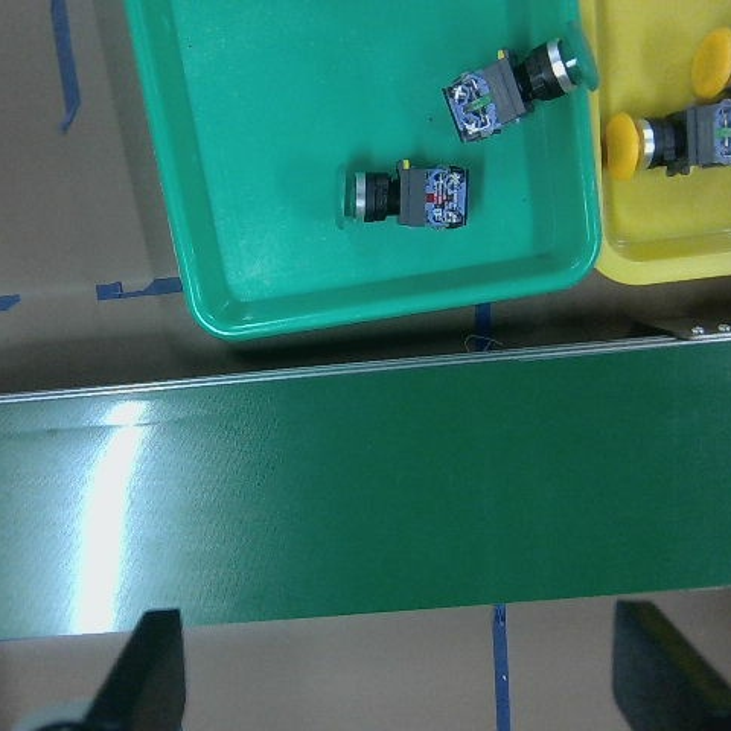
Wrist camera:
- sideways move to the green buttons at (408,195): 27 millimetres right
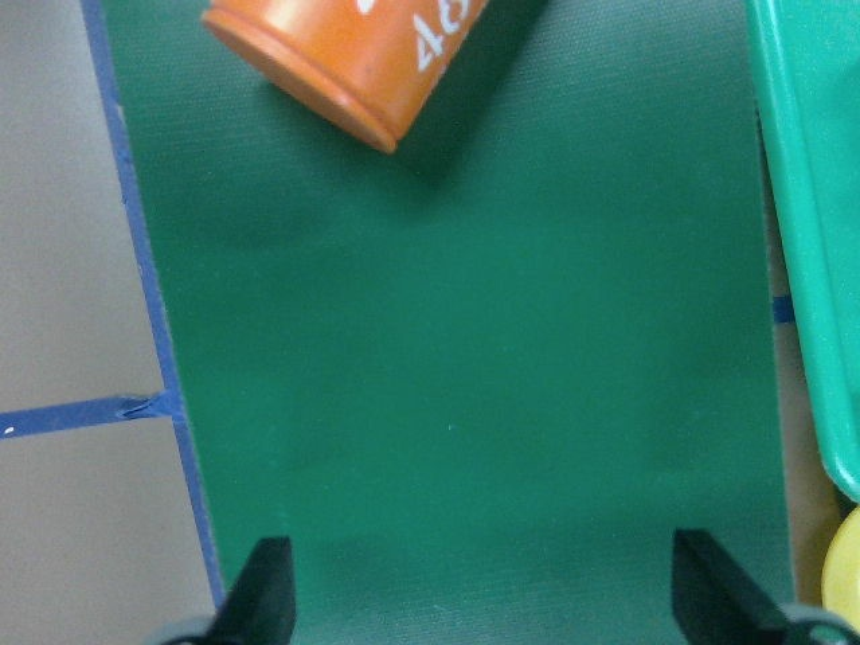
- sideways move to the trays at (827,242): 121 millimetres right
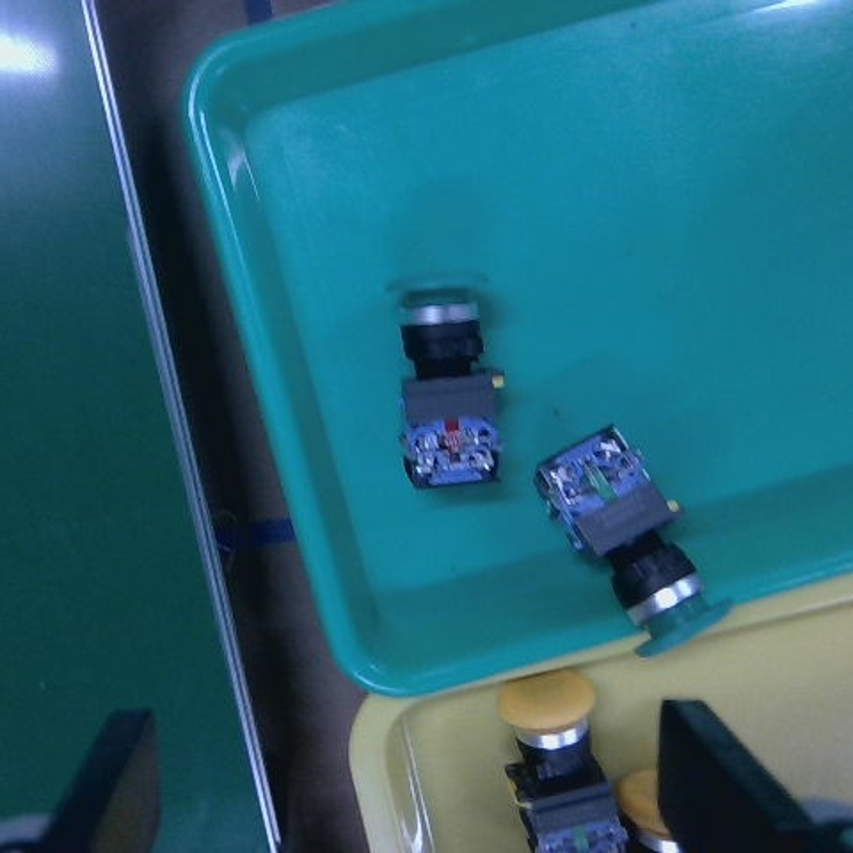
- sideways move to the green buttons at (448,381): 27 millimetres right
